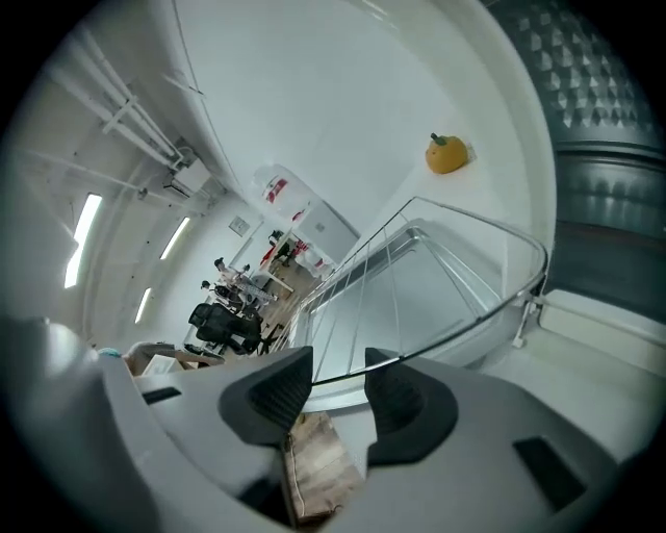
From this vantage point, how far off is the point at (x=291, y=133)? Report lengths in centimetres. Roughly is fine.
64 cm or so.

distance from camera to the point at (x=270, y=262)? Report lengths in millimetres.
That's 2850 mm.

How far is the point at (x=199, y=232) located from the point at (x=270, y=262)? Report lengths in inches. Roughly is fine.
About 113 in apart.

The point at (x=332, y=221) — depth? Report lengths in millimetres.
Its depth is about 1149 mm.

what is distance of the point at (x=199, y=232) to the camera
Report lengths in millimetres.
The camera is 3589 mm from the point at (x=199, y=232).

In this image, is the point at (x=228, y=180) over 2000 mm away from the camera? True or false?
True

